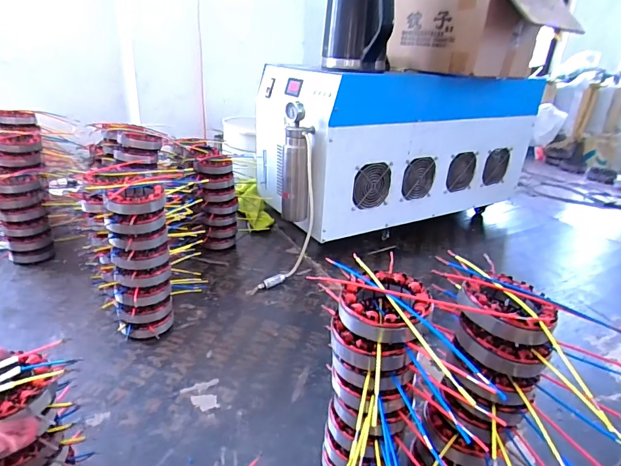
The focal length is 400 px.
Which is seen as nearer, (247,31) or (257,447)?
(257,447)

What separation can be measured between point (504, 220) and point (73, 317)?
1219mm

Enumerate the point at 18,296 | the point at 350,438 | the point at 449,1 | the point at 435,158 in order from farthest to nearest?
the point at 435,158
the point at 449,1
the point at 18,296
the point at 350,438

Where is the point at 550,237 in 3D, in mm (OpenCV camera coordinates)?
(734, 15, 1238)

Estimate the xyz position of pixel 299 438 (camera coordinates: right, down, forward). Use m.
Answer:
(-0.014, 0.269, 0.531)

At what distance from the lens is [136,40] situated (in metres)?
1.376

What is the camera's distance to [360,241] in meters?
1.084

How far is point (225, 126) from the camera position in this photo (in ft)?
4.388

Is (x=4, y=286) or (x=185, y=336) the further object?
(x=4, y=286)

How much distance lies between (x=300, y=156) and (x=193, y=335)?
1.412 feet

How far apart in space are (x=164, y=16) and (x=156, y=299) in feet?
3.699

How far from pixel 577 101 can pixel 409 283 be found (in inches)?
98.51

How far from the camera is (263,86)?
1.084m

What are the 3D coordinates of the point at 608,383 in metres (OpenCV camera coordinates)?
(0.469, 0.238, 0.638)

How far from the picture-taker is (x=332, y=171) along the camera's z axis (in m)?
0.897

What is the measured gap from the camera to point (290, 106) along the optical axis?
858mm

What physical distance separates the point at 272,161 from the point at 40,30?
139.3 centimetres

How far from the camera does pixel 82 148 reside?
994 mm

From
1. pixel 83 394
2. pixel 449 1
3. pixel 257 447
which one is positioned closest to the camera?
pixel 257 447

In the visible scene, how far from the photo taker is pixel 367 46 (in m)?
0.843

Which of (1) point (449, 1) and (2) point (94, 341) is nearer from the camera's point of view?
(2) point (94, 341)

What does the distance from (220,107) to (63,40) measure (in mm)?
791

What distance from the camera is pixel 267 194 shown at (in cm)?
114.8
